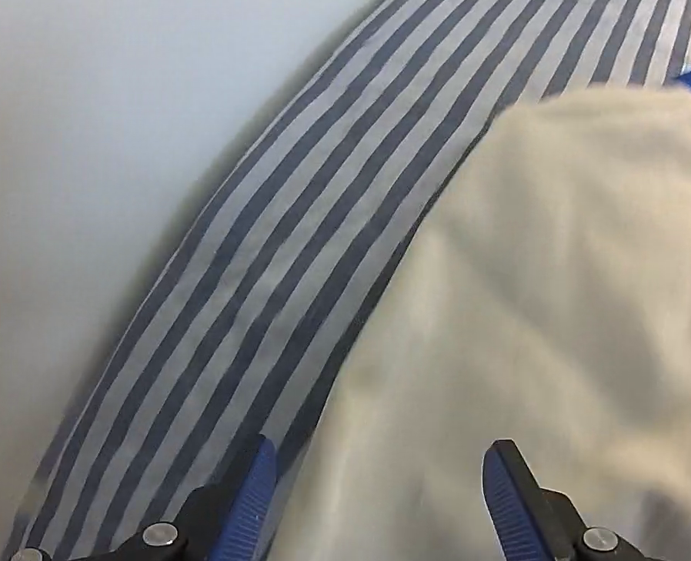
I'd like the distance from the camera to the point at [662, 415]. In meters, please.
0.152 m

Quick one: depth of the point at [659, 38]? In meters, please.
0.234 m

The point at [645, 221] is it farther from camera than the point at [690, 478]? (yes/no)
yes

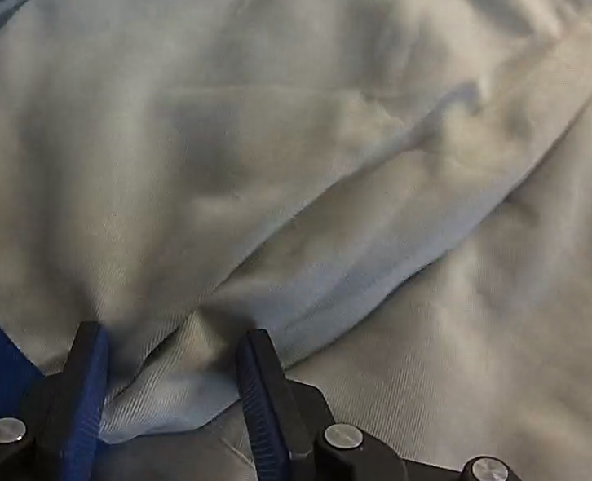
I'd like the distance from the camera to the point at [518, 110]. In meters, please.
0.162 m

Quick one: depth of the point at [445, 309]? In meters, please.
0.141 m

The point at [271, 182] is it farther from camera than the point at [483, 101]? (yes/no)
no

